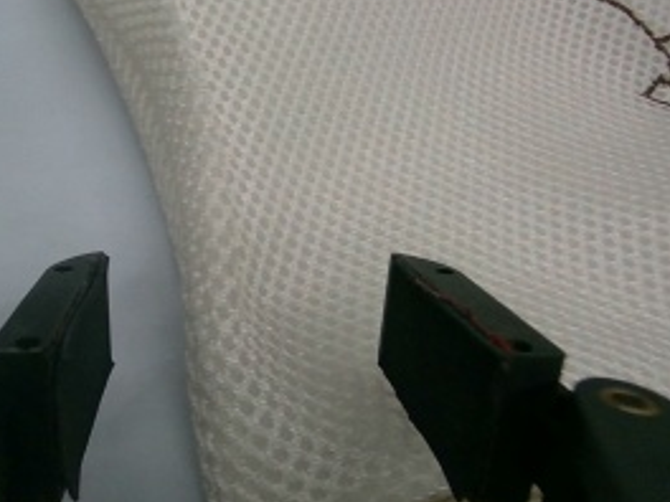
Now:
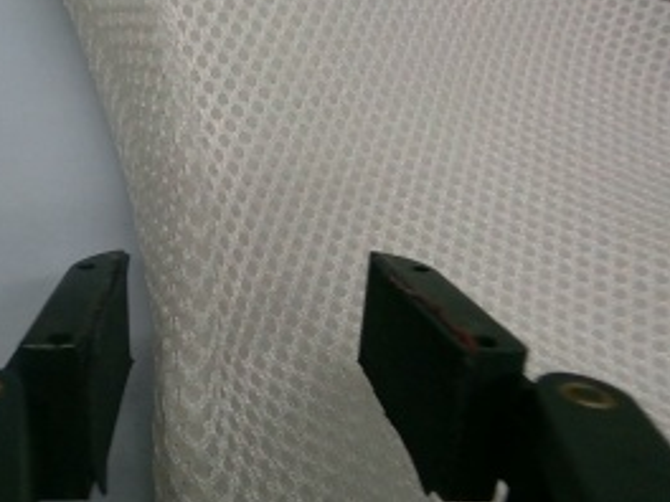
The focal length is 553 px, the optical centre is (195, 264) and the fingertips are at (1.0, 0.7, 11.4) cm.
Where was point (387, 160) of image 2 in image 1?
[387, 154]
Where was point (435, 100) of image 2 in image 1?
[420, 91]
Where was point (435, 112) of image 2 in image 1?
[423, 103]
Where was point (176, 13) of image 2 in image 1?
[185, 16]
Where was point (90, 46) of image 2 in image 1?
[107, 53]
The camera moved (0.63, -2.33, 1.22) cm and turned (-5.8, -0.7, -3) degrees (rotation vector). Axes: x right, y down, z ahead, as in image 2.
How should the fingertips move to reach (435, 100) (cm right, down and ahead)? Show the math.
Match in image 1: (420, 91)
Lens distortion: small
With the camera's turn undone = (420, 91) rotated by (5.8, 0.7, 3) degrees = (447, 39)
Shift in y = 39 - 100 = -61 px
Pixels from centre = 39 - 264 = -225 px
Depth = (focal length × move down - pixels from centre × move ahead) / shift = (553 × (-2.33) - (-225) × 1.22) / (-61) = (-1288.49 - (-274.5)) / (-61) = -1013.99 / (-61) = 16.6 cm
Right of the camera = (x - centre x) × depth / focal length = (435 - 195) × 16.6 / 553 = 7.2 cm
Down from the camera = (y - centre y) × depth / focal length = (100 - 264) × 16.6 / 553 = -4.9 cm
From the fingertips = (right, down, depth) - fingertips = (7.2, -4.9, 16.6) - (1.0, 0.7, 11.4) = (6.2, -5.6, 5.2) cm
Is that point where the fingertips would close? no
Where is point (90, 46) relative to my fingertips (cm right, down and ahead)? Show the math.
Match in image 1: (107, 53)
Lens distortion: small
With the camera's turn undone = (107, 53) rotated by (5.8, 0.7, 3) degrees = (123, -18)
Shift in y = -18 - 46 = -64 px
Pixels from centre = -18 - 264 = -282 px
Depth = (focal length × move down - pixels from centre × move ahead) / shift = (553 × (-2.33) - (-282) × 1.22) / (-64) = (-1288.49 - (-344.04)) / (-64) = -944.45 / (-64) = 14.8 cm
Right of the camera = (x - centre x) × depth / focal length = (90 - 195) × 14.8 / 553 = -2.8 cm
Down from the camera = (y - centre y) × depth / focal length = (46 - 264) × 14.8 / 553 = -5.8 cm
From the fingertips = (right, down, depth) - fingertips = (-2.8, -5.8, 14.8) - (1.0, 0.7, 11.4) = (-3.8, -6.5, 3.4) cm
Is that point where the fingertips would close? no
